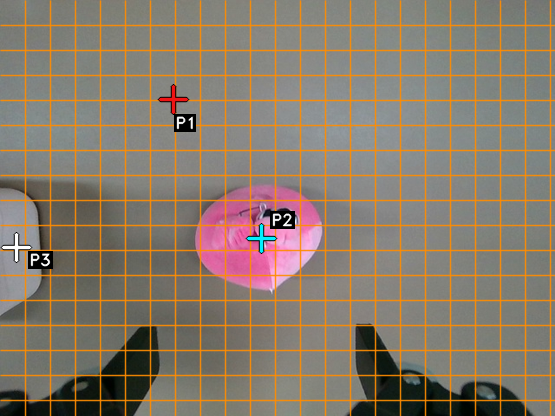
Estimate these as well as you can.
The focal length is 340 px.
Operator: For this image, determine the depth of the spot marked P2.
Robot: Depth: 42.4 cm.
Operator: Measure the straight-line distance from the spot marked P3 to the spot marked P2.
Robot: Just about 39.3 cm.
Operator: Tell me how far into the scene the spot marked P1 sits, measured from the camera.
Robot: It's 54.8 cm away.
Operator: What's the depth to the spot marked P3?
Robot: Its depth is about 51.2 cm.
